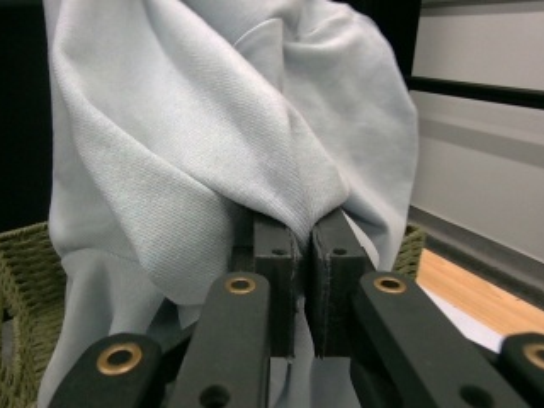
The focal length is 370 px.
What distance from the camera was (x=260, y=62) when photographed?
117 mm

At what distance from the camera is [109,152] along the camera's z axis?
95 millimetres

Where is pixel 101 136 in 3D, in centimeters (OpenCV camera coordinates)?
(-4.4, -1.7, 9.4)

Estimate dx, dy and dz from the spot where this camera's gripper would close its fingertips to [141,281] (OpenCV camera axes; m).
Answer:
(-0.053, 0.021, 0.019)

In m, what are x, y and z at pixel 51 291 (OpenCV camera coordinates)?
(-0.264, 0.105, 0.434)

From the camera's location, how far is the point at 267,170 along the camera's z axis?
9.4 centimetres

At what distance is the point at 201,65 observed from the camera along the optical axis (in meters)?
0.103

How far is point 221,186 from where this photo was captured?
0.095 m

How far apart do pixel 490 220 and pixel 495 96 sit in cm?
59.1

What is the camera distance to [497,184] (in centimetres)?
139.0

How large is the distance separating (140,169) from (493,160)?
5.077ft

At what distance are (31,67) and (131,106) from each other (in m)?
0.884

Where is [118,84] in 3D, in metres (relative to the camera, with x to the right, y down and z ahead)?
(-0.048, -0.037, 0.114)

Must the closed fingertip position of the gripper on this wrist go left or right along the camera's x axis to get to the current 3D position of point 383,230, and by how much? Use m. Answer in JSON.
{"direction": "right", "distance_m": 0.032}

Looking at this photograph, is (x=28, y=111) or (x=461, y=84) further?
(x=461, y=84)

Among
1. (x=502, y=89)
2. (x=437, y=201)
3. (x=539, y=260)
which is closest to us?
(x=502, y=89)

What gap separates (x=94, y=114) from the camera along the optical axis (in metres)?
0.095

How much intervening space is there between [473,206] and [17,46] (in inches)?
61.58

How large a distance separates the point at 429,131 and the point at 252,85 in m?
1.617

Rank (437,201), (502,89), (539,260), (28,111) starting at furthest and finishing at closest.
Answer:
(437,201)
(539,260)
(502,89)
(28,111)

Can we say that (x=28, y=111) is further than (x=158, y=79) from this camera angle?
Yes

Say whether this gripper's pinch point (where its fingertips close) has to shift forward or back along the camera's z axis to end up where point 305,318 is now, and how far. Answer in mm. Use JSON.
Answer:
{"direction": "back", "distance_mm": 20}

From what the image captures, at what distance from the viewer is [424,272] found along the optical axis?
509mm

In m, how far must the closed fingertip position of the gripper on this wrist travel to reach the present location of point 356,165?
0.035

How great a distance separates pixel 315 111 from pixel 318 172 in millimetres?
36

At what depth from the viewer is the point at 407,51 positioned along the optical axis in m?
1.347

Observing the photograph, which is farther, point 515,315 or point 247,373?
point 515,315
